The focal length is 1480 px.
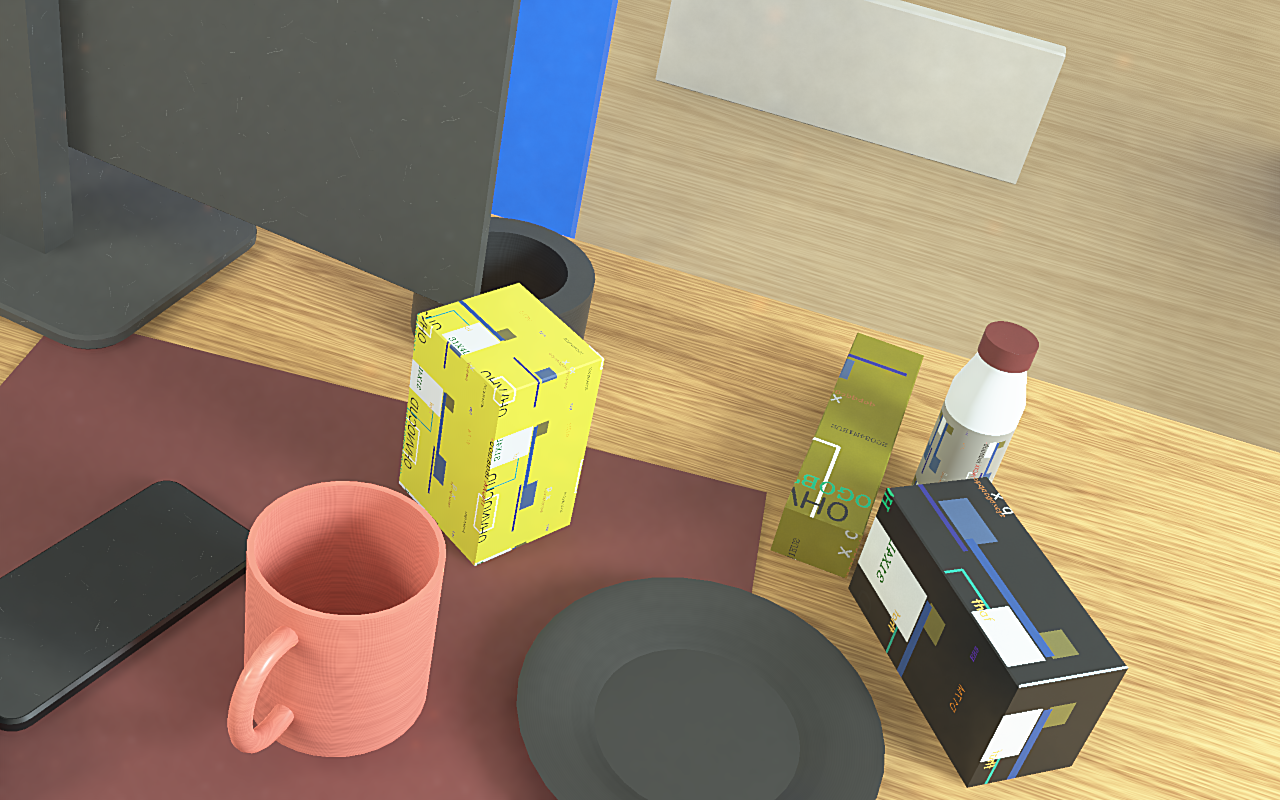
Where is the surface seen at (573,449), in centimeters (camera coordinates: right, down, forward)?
(-3.5, 2.6, 76.7)

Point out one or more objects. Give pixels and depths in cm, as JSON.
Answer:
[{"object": "mug", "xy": [333, 657], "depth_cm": 62.2}]

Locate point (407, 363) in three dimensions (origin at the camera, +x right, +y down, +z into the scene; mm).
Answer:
(-141, -22, 895)

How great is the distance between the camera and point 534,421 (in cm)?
72.9

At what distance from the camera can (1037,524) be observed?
34.84 inches

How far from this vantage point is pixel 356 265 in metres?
0.833

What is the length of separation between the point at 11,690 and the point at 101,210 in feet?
1.272

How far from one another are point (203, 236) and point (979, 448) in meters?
0.498

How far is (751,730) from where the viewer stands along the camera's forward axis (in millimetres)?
714

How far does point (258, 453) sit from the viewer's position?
808 millimetres

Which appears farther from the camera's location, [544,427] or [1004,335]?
[1004,335]

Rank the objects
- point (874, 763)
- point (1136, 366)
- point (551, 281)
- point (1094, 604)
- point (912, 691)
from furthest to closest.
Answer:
point (1136, 366), point (551, 281), point (1094, 604), point (912, 691), point (874, 763)

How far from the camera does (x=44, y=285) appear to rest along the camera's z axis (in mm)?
871

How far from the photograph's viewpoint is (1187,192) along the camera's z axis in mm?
3074

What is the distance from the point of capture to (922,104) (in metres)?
2.908

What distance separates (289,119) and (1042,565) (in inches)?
18.07

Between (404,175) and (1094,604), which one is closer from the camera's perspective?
(404,175)

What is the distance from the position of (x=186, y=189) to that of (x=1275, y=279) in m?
2.489
